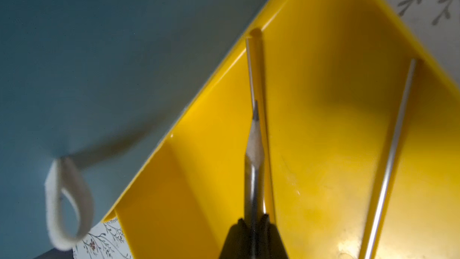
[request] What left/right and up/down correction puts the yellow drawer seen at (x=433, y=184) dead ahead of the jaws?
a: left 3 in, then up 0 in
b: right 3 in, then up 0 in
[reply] b
